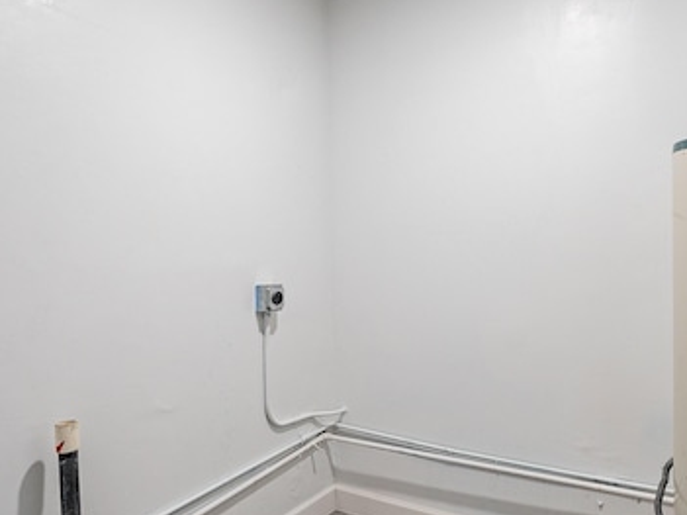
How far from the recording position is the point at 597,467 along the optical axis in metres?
2.10

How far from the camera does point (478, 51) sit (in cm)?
241

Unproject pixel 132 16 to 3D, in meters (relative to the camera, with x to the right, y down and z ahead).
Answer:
(-0.74, -0.83, 1.81)

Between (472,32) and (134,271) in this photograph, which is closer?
(134,271)

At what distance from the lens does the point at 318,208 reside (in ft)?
8.89

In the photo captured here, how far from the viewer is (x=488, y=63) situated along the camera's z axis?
238 cm

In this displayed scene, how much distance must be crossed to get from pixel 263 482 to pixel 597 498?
4.55 ft

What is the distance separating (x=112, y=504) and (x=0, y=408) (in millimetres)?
506

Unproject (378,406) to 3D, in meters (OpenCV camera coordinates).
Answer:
(0.17, 0.76, 2.62)

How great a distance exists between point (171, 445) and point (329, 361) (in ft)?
3.50

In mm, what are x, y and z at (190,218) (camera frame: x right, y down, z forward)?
(-596, -146, 1983)

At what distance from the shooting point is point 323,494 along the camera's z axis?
2605 mm

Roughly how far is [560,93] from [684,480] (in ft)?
4.97

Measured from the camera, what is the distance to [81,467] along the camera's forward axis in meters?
1.55

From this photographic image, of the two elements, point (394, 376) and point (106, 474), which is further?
point (394, 376)

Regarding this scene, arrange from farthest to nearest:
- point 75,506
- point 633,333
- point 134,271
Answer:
point 633,333 → point 134,271 → point 75,506

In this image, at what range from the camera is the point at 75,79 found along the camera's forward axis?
161cm

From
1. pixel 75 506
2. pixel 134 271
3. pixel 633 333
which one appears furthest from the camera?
pixel 633 333

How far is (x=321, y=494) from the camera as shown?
260 cm

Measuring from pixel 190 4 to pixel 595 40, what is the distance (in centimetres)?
159

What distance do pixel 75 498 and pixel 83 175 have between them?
3.16 ft

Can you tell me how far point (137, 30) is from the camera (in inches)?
71.8

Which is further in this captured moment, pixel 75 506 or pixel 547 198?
pixel 547 198
